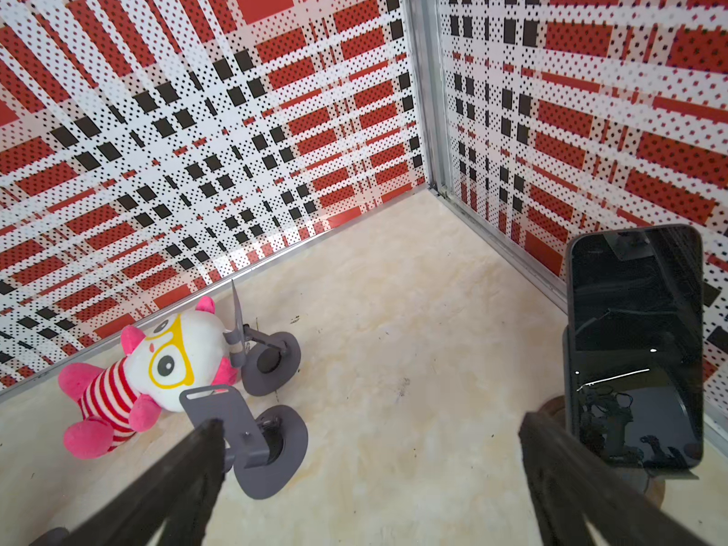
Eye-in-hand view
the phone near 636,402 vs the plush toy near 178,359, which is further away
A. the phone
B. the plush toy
B
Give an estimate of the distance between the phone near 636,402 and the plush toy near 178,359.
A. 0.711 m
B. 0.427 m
B
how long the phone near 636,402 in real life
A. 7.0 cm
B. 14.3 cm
B
